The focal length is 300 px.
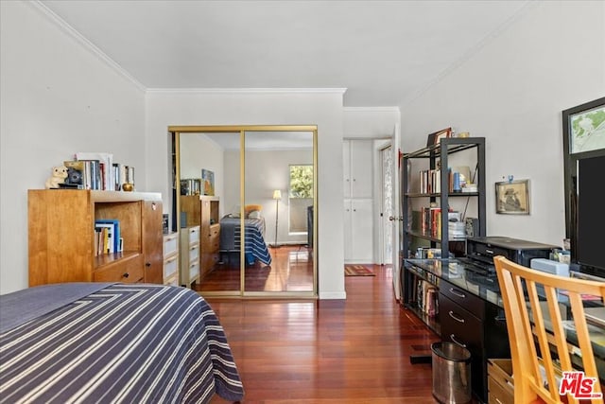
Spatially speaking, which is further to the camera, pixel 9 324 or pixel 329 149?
pixel 329 149

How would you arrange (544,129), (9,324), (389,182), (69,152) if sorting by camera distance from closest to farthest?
(9,324)
(544,129)
(69,152)
(389,182)

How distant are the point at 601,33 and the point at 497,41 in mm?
882

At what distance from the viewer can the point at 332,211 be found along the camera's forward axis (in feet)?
12.4

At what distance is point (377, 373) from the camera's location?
2.13 meters

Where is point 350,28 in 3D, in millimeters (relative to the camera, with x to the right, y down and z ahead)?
(380, -1377, 2412)

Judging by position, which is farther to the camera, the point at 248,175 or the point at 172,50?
the point at 248,175

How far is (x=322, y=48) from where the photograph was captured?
2.73 meters

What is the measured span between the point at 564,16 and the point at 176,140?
3.76 metres

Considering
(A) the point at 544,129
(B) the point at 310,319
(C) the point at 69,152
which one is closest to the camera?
(A) the point at 544,129

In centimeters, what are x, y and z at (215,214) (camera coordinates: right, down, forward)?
(-114, 16, 395)

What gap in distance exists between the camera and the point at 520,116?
7.17ft

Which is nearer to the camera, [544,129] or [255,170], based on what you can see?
[544,129]

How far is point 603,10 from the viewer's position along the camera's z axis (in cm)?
161

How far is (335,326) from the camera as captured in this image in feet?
9.51

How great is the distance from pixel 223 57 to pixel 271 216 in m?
2.01

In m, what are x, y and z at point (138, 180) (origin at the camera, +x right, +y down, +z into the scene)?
(-1.95, -0.26, 3.61)

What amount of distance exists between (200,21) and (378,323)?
3.05m

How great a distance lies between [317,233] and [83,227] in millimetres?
2429

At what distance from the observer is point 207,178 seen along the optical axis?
3.91 m

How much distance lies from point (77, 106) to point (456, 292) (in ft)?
10.7

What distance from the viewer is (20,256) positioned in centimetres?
199

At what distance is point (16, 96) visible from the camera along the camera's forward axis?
6.42 feet
